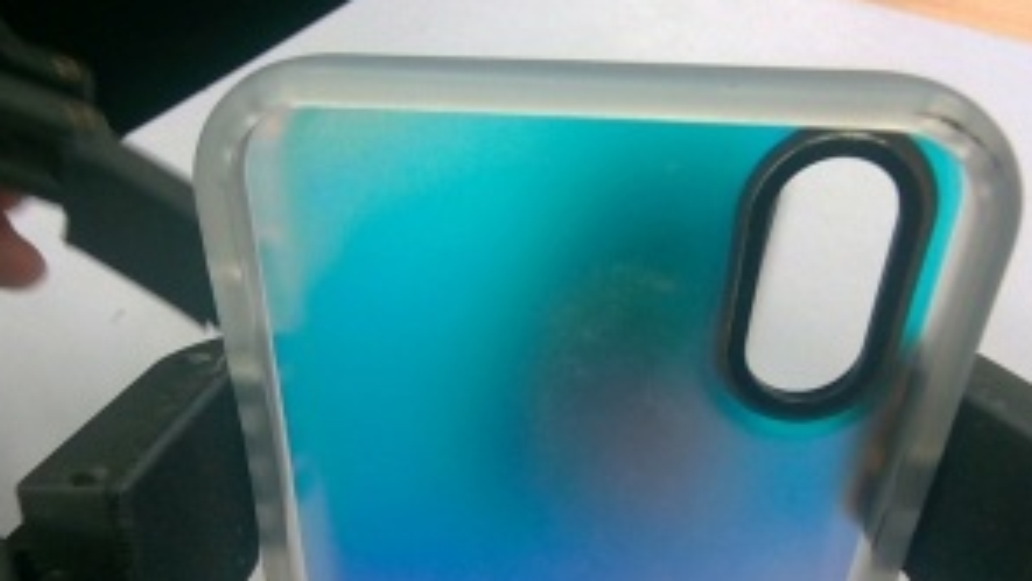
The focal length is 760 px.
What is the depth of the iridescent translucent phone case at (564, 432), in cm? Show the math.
Actual size: about 6.9 cm
Edge pixels: (243, 432), (949, 432)
Size in the image = 949 - 243 = 706 px
Depth = focal length * actual size / size in the image = 760 * 6.9 / 706 = 7.4 cm
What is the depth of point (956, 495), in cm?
7.5
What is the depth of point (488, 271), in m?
0.07
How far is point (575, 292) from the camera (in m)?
0.07
